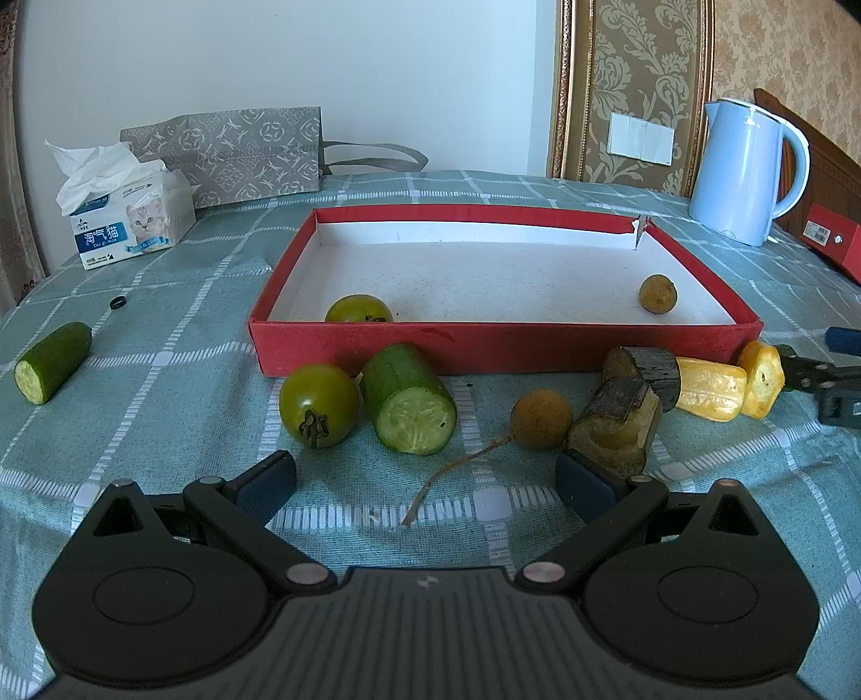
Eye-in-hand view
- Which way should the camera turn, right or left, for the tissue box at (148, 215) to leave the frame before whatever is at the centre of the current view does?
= right
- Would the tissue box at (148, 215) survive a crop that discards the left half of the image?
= no
